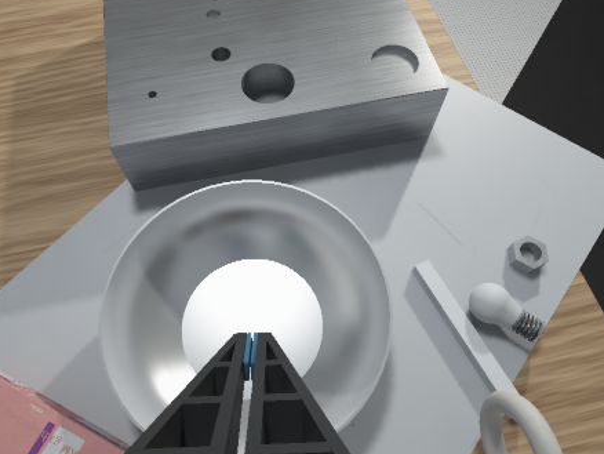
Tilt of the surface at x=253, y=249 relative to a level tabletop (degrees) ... 29°
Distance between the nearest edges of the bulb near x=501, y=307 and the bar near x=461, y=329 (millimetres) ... 4 mm
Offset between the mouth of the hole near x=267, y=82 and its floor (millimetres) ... 23 mm
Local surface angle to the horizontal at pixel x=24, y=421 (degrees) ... 0°
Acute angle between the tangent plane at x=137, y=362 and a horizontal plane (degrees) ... 48°
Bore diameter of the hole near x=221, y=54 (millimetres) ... 13 mm
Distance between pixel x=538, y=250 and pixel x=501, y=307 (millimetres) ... 55 mm
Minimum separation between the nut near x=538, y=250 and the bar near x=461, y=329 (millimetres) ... 47 mm
